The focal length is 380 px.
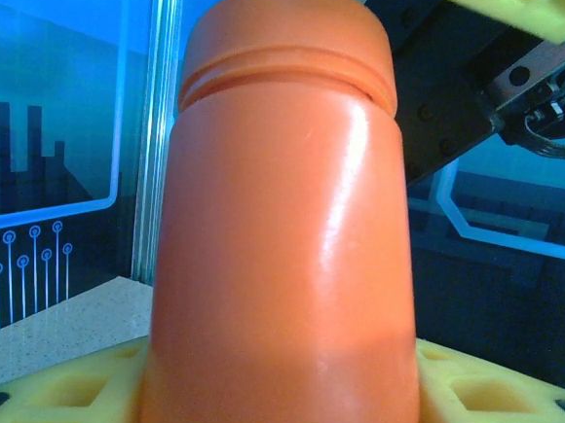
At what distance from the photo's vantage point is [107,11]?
0.555 metres

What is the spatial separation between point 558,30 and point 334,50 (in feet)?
0.168

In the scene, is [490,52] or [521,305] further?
[521,305]

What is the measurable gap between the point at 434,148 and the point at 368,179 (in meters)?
0.087

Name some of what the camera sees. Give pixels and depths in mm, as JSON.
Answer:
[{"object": "orange bottle", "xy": [282, 258], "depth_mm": 57}]

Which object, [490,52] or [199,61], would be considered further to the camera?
[490,52]

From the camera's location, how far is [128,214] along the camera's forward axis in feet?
2.267

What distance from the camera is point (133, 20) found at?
0.607 metres

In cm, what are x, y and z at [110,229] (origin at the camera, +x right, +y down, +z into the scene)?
(-30.2, 3.1, 65.5)

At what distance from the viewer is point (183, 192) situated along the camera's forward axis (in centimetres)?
6.7

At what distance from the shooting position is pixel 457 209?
568 mm

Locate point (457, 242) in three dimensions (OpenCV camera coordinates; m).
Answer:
(0.262, 0.047, 0.574)

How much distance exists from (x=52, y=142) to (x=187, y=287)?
55.4 centimetres

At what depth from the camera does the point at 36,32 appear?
1.510ft

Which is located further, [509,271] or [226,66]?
[509,271]

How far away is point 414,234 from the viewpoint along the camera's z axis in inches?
23.27

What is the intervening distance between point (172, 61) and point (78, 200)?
0.950 ft

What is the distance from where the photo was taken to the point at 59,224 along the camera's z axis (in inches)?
21.69
